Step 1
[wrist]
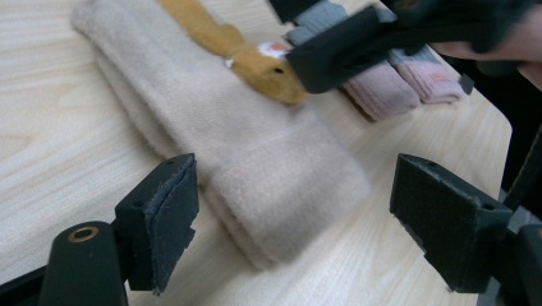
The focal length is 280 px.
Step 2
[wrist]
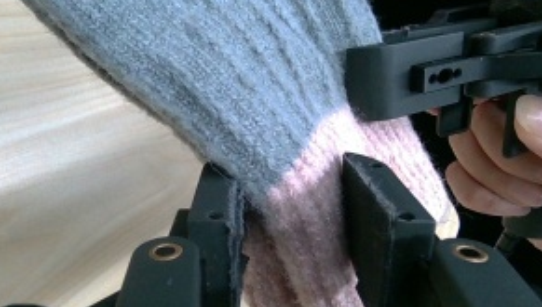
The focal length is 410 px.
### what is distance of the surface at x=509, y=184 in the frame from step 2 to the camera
About 20.5 cm.

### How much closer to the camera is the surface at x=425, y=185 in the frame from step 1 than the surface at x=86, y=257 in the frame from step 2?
11.5 cm.

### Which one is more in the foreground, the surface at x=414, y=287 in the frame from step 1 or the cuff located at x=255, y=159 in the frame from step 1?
The cuff located at x=255, y=159 in the frame from step 1.

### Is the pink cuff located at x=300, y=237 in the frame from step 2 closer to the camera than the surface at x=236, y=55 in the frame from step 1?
Yep.

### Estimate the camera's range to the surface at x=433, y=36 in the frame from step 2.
About 13.5 cm.

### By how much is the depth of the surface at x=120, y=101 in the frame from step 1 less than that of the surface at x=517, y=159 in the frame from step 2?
3.9 cm.

